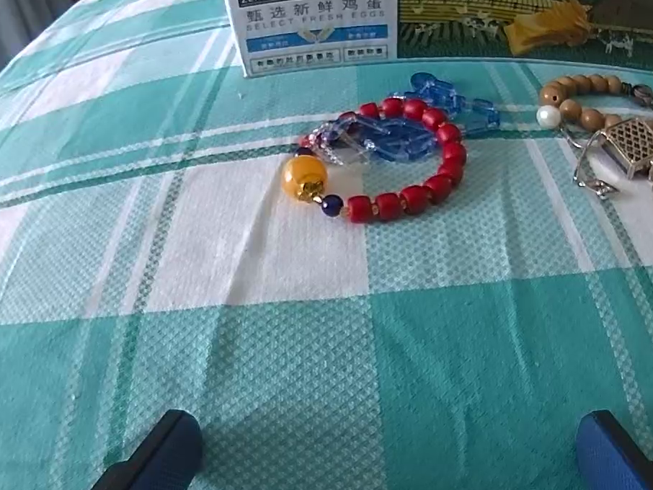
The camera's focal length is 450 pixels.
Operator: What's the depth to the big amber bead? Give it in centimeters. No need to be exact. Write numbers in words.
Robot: fifteen centimetres
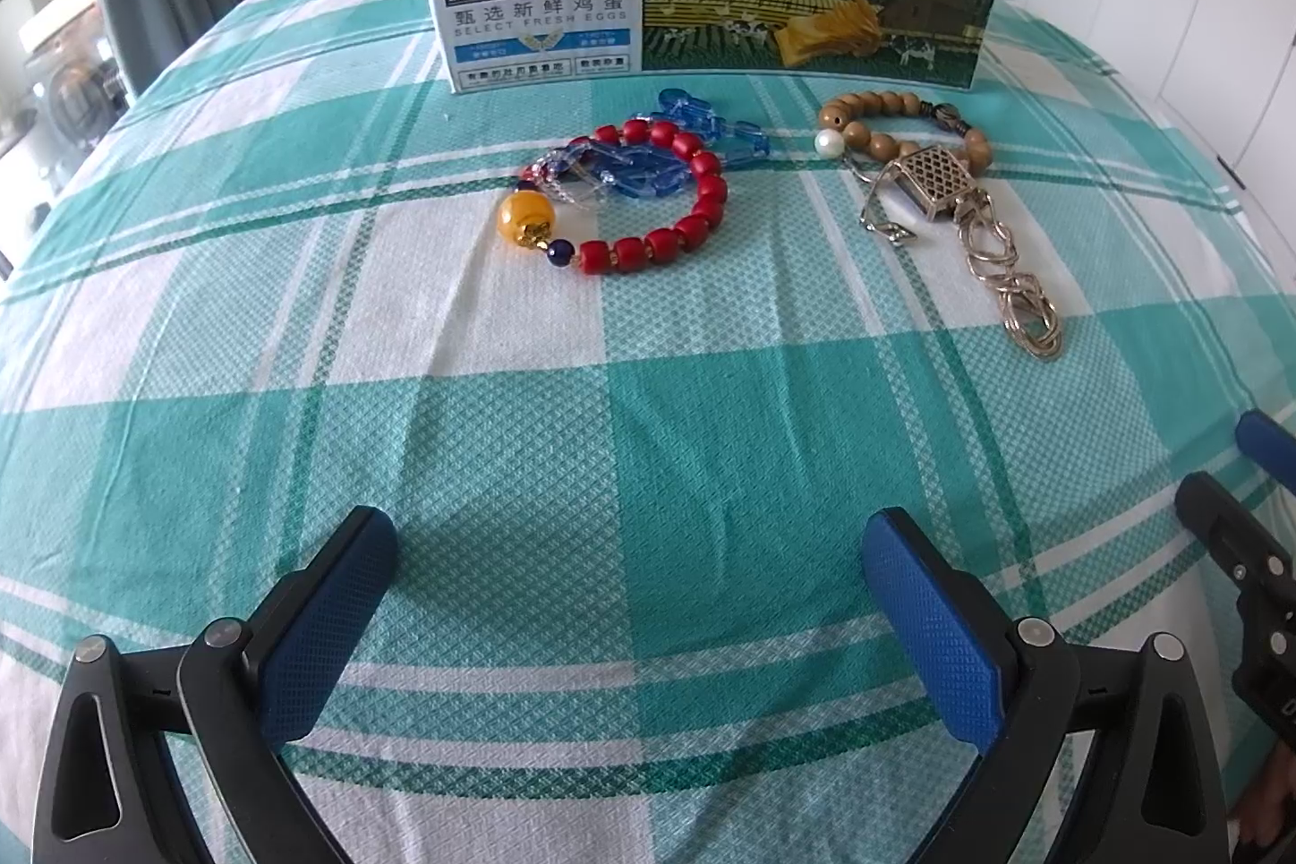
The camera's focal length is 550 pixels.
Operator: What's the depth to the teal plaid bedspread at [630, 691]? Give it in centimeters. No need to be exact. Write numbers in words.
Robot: nine centimetres
